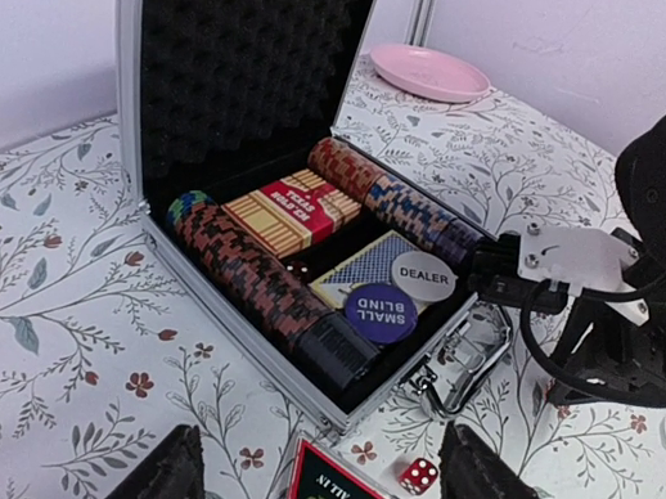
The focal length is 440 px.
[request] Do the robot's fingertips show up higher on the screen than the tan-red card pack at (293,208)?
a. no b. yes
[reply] a.
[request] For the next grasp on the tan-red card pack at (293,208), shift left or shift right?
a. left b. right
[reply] a.
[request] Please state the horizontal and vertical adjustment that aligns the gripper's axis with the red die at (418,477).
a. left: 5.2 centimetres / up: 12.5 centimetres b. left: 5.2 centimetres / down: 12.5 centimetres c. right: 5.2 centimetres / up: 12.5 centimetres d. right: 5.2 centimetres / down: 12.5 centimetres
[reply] d.
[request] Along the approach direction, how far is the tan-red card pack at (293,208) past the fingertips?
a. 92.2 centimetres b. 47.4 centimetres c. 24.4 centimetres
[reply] c.
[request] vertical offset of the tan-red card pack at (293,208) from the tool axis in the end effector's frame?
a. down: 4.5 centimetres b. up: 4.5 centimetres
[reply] a.
